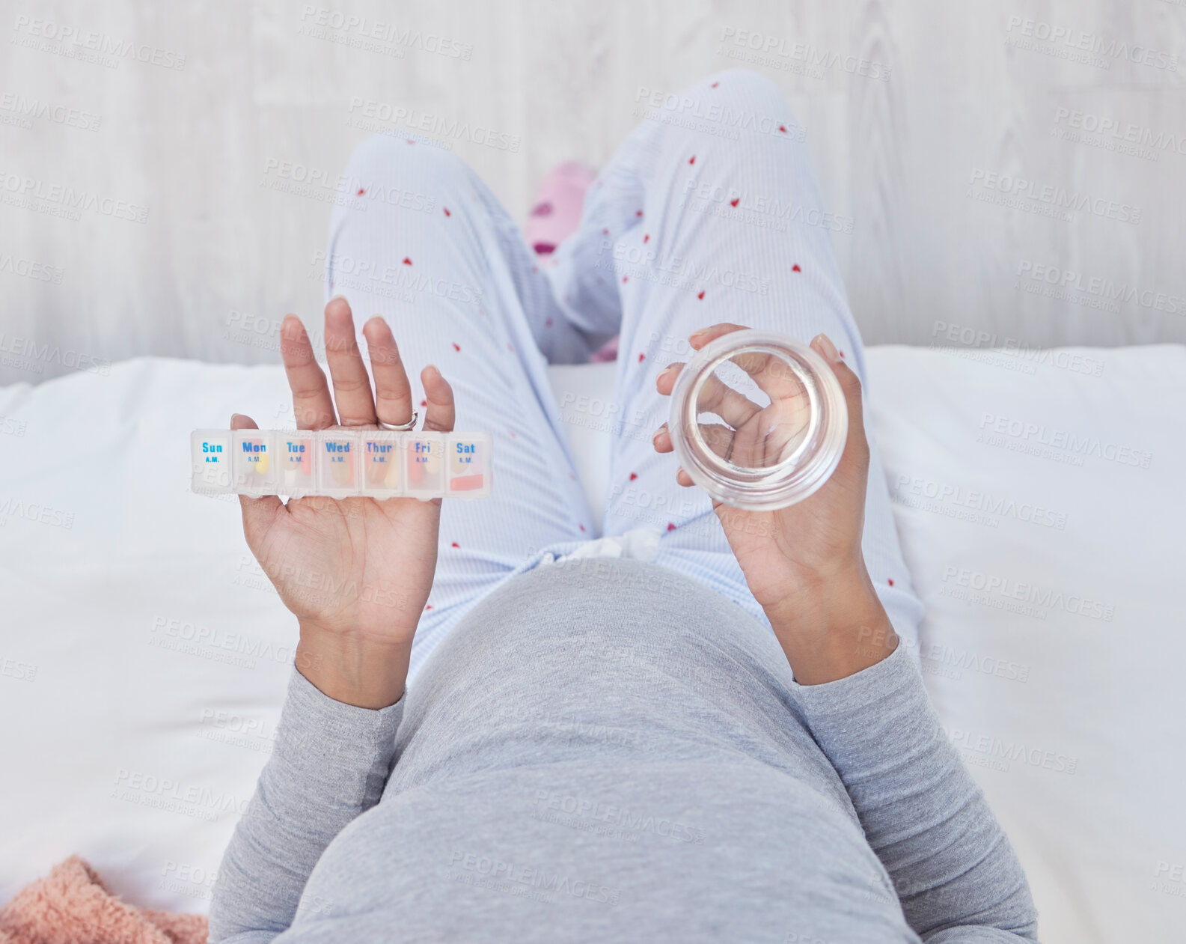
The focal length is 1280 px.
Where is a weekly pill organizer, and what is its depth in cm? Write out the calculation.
Location: (340, 463)
Edges: (192, 458), (488, 465)
Span in pixels = √((488 - 192)² + (465 - 458)²) = 296 px
Actual span ≈ 14.4 cm
Depth = focal length · actual span / span in pixels = 1280 · 14.4 / 296 = 62.3 cm
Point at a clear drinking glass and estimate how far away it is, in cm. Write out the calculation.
Location: (758, 420)
Edges: (711, 344), (806, 495)
Span in pixels = √((806 - 711)² + (495 - 344)²) = 178 px
Actual span ≈ 8.8 cm
Depth = focal length · actual span / span in pixels = 1280 · 8.8 / 178 = 63.3 cm
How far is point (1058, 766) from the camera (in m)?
0.82
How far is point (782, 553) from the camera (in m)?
0.65
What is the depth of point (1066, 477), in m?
0.91
